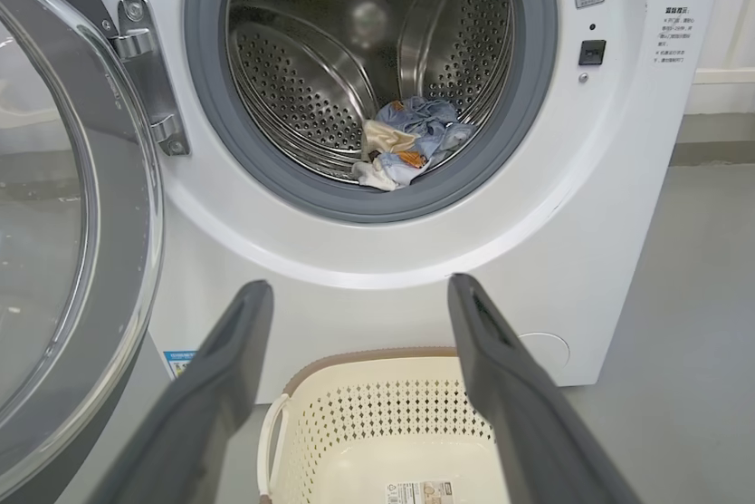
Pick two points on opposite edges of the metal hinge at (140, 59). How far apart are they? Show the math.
Real size ≈ 13.4 cm
Edges: (124, 0), (167, 154)
Size in pixels = sqrt((167 - 124)^2 + (154 - 0)^2) = 160 px
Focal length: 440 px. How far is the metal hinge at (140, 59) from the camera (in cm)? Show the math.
Depth = focal length * real size / size in pixels = 440 * 13.4 / 160 = 36.9 cm
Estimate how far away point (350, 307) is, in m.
0.517
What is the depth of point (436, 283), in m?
0.500
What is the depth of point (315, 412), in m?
0.531
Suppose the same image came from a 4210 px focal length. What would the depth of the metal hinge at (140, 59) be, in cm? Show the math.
Depth = focal length * real size / size in pixels = 4210 * 13.4 / 160 = 352.6 cm
